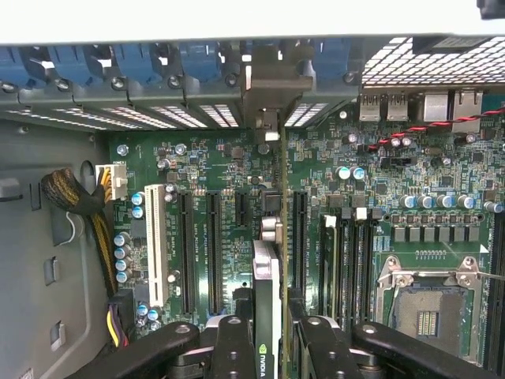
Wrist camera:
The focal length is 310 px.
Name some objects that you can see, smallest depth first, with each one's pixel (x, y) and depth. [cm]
- blue plastic latch: [330, 59], 9.7 cm
- blue plastic latch: [201, 61], 9.8 cm
- blue plastic latch: [140, 62], 9.9 cm
- blue plastic latch: [80, 65], 9.9 cm
- blue plastic latch: [18, 67], 10.0 cm
- black yellow cable bundle: [60, 187], 15.8 cm
- white power connector: [118, 174], 21.1 cm
- white expansion slot: [154, 194], 21.3 cm
- silver capacitor: [464, 201], 21.4 cm
- silver capacitor: [446, 201], 21.4 cm
- silver capacitor: [424, 201], 21.5 cm
- silver capacitor: [406, 201], 21.5 cm
- black expansion slot: [241, 197], 21.6 cm
- silver capacitor: [491, 207], 21.7 cm
- black expansion slot: [213, 198], 21.7 cm
- black expansion slot: [300, 203], 22.1 cm
- black expansion slot: [185, 198], 22.2 cm
- black expansion slot: [369, 227], 22.2 cm
- green motherboard: [390, 235], 22.5 cm

